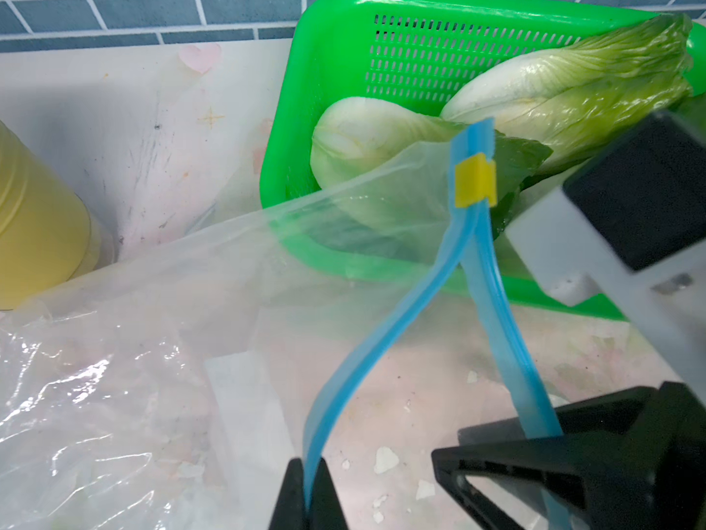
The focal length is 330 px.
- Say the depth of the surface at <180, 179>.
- Seen from the camera, the surface at <180, 179> lies at a depth of 32.6 cm.
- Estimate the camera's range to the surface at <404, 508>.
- The image puts the surface at <404, 508> at a depth of 25.4 cm.
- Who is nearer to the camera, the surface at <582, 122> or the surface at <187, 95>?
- Comparing how far the surface at <582, 122> and the surface at <187, 95> are from the camera, the nearer is the surface at <582, 122>.
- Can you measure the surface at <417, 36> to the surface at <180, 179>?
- The vector from the surface at <417, 36> to the surface at <180, 179> has a length of 26.9 cm.
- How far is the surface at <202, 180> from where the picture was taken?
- In this image, the depth of the surface at <202, 180> is roughly 32.8 cm.
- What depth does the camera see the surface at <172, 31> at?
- Seen from the camera, the surface at <172, 31> lies at a depth of 38.8 cm.
